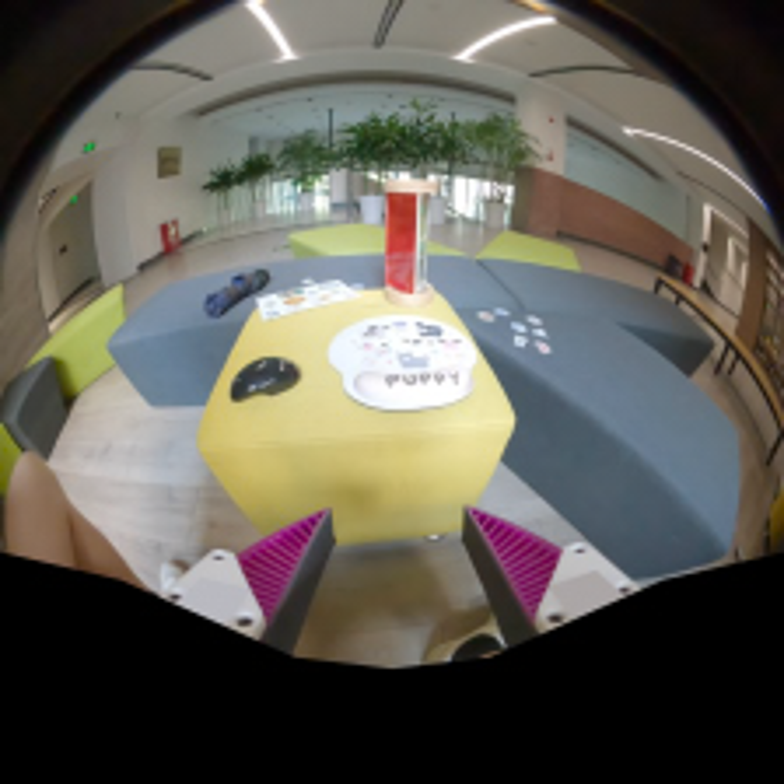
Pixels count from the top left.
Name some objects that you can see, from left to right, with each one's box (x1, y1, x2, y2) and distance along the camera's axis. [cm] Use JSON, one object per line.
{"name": "red fire extinguisher box", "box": [161, 220, 182, 256], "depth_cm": 354.3}
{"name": "green potted plant", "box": [203, 161, 238, 224], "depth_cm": 437.9}
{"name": "black computer mouse", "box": [231, 357, 301, 402], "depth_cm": 37.6}
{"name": "green potted plant", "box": [238, 154, 276, 217], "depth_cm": 442.3}
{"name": "green potted plant", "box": [276, 130, 332, 210], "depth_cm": 446.6}
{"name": "green bench", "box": [287, 224, 466, 259], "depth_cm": 125.3}
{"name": "white puppy puzzle board", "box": [329, 315, 476, 410], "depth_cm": 43.3}
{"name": "green potted plant", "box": [336, 112, 406, 224], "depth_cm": 289.2}
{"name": "red cylindrical container", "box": [385, 178, 438, 298], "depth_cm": 46.6}
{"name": "green bench", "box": [476, 231, 581, 273], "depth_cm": 132.1}

